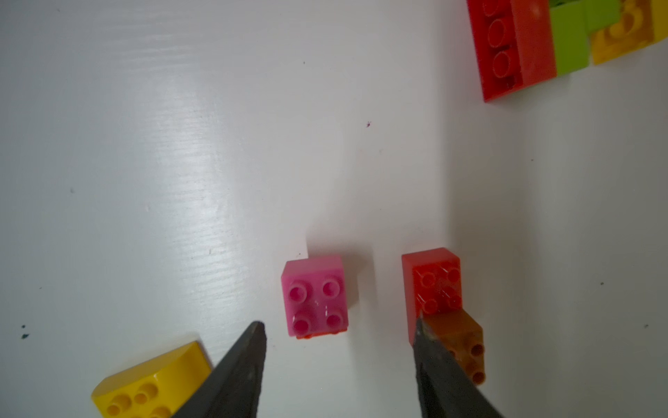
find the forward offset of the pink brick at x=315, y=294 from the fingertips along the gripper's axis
25 millimetres
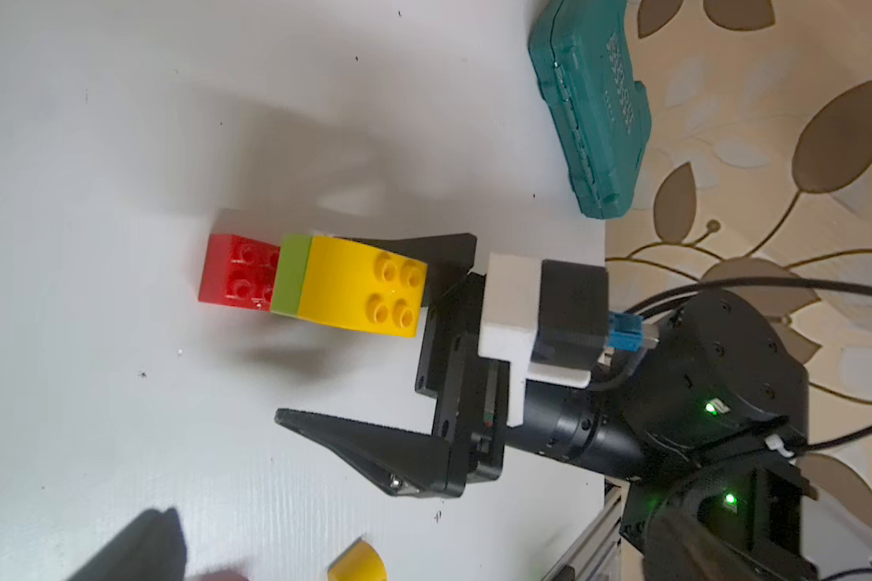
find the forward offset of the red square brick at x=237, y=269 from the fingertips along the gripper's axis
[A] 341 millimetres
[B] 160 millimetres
[B]
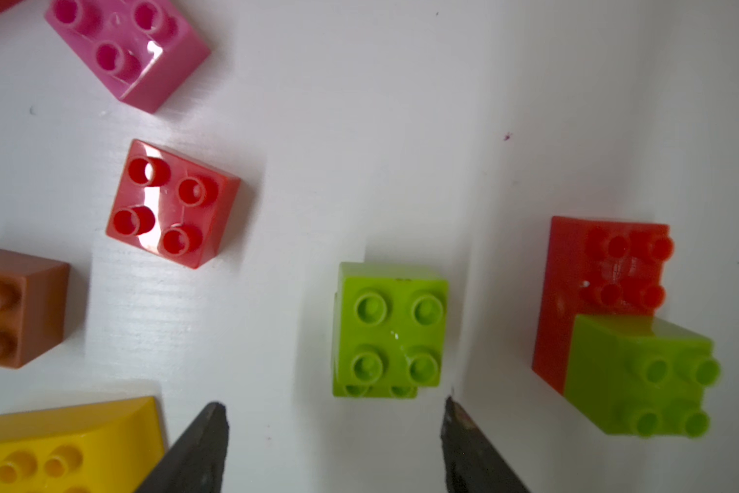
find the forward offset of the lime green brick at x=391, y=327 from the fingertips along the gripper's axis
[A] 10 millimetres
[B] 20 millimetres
[B]
